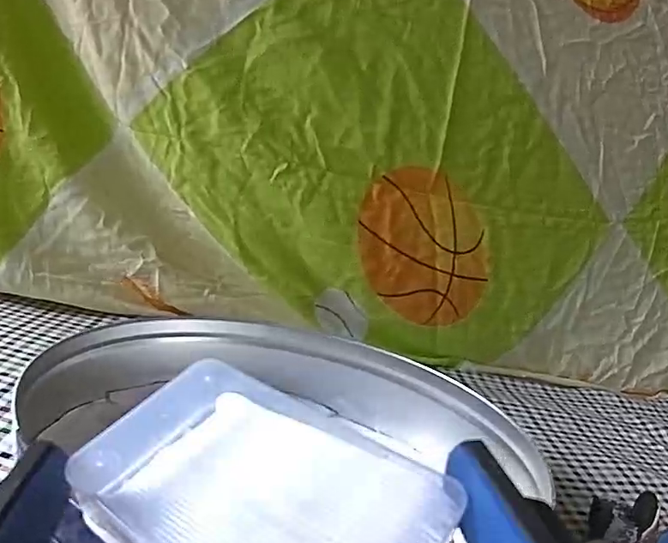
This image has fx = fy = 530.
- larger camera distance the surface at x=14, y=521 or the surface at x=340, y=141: The surface at x=340, y=141.
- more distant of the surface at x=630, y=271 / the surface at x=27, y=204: The surface at x=630, y=271.
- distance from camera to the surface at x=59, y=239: 48.8 cm.
